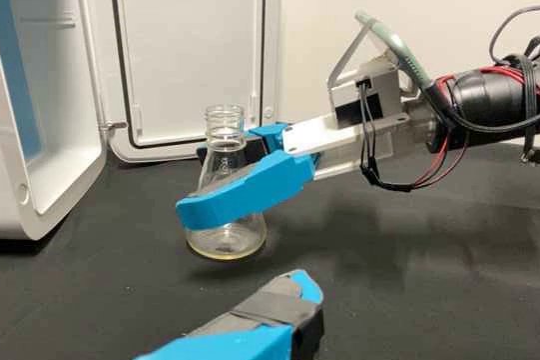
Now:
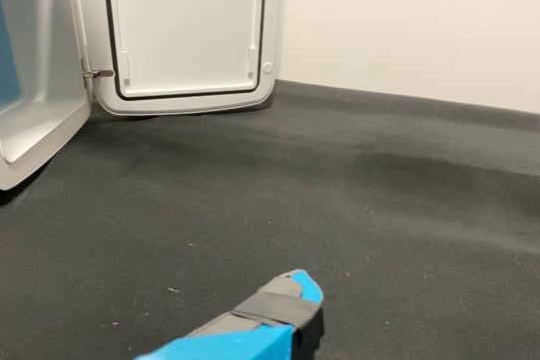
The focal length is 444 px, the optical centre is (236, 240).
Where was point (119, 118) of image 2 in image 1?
[132, 165]
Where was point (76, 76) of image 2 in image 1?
[92, 128]
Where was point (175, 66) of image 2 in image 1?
[183, 115]
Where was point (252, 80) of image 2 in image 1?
[254, 124]
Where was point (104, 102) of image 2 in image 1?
[118, 151]
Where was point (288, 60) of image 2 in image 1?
[288, 103]
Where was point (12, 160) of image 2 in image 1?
[42, 212]
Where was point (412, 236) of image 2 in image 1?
[418, 273]
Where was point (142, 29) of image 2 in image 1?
[153, 83]
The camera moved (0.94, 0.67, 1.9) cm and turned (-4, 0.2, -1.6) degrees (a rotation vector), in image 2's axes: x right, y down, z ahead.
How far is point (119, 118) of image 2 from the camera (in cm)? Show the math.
Same point in image 1: (132, 165)
Lens distortion: small
With the camera's turn undone = (132, 165) rotated by (4, -0.2, 1.6) degrees = (131, 130)
Disparity in x = 131 - 119 = 12 px
Pixels from centre = 131 - 236 = -105 px
Depth = (focal length * move right - pixels from centre * move ahead) / disparity = (444 * 0.94 - (-105) * 1.9) / 12 = (417.36 - (-199.5)) / 12 = 616.86 / 12 = 51.4 cm
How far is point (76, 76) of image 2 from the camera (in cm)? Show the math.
Same point in image 1: (92, 128)
Lens distortion: small
With the camera's turn undone = (92, 128) rotated by (4, -0.2, 1.6) degrees = (91, 90)
Disparity in x = 91 - 76 = 15 px
Pixels from centre = 91 - 236 = -145 px
Depth = (focal length * move right - pixels from centre * move ahead) / disparity = (444 * 0.94 - (-145) * 1.9) / 15 = (417.36 - (-275.5)) / 15 = 692.86 / 15 = 46.2 cm
